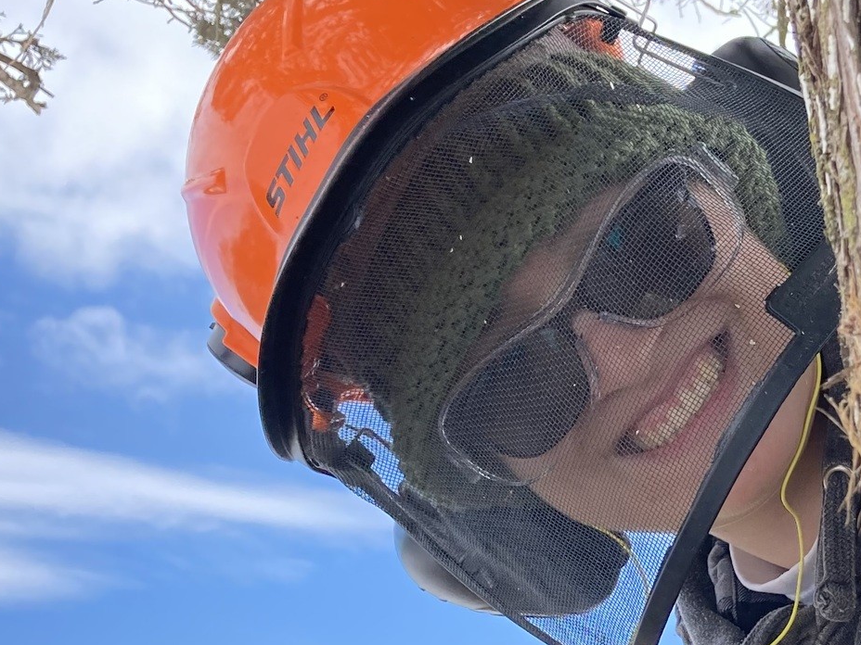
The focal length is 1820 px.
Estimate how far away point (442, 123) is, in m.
0.659
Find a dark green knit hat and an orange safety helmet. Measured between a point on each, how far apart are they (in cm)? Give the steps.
Dark green knit hat: pixel (510, 213), depth ≈ 66.1 cm
Orange safety helmet: pixel (438, 238), depth ≈ 66.6 cm
Offset in the image plane ≈ 2.8 cm
Depth offset = 66.6 − 66.1 = 0.5 cm
Straight-line distance = √(offset in the image plane² + depth offset²) = √(2.8² + 0.5²) = 2.8 cm
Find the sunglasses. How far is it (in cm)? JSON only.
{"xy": [599, 284], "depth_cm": 66.4}
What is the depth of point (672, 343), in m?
0.663
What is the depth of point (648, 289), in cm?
66.3
